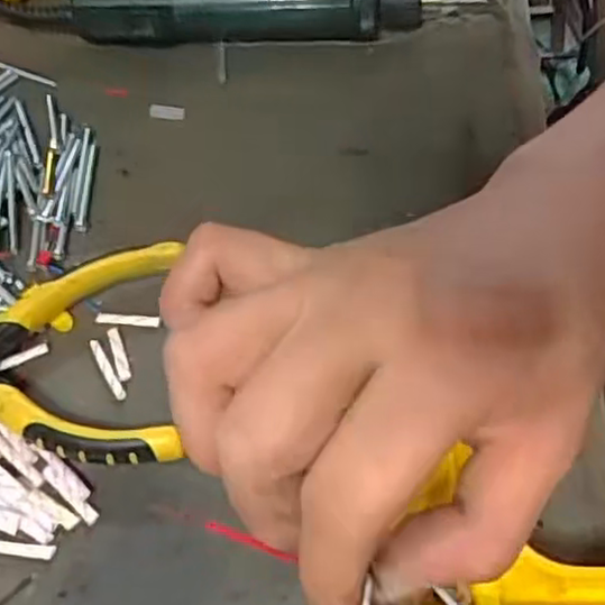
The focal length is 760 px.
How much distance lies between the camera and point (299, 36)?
443mm

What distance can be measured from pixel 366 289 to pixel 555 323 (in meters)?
0.043

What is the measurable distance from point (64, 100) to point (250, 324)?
30.2cm

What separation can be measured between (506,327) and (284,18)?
321mm

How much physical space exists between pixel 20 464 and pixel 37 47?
27.7 centimetres

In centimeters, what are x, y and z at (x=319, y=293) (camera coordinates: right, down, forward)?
(0.4, -0.3, 17.6)

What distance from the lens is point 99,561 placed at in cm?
26.7

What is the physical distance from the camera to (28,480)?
28.4 centimetres

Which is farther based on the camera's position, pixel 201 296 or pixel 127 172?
pixel 127 172

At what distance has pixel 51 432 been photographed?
0.281 meters

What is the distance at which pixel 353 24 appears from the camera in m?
0.430

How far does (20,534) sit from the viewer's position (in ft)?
0.892

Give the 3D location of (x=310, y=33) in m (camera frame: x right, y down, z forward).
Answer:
(0.005, -0.162, 0.439)

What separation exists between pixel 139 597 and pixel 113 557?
17mm

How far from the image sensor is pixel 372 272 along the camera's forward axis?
0.570 ft

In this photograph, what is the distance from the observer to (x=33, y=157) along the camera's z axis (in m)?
0.387

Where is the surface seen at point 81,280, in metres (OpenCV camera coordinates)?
(-0.094, -0.010, 0.320)

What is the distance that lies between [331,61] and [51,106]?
0.165m

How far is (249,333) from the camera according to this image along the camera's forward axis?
17.4 cm
